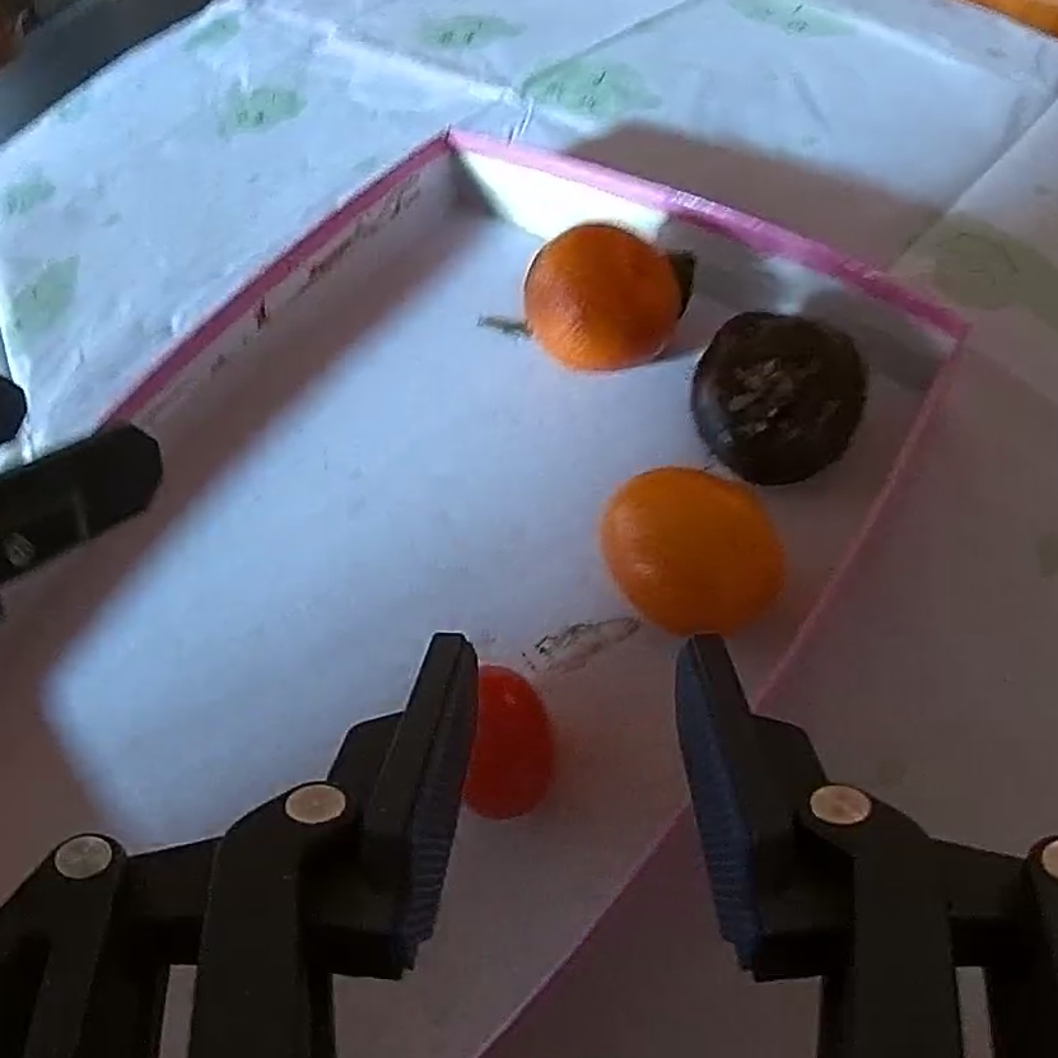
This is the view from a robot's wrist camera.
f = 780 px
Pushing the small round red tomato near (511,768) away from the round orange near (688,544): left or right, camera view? Left.
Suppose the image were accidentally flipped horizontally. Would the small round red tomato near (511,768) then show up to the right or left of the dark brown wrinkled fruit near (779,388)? Right.
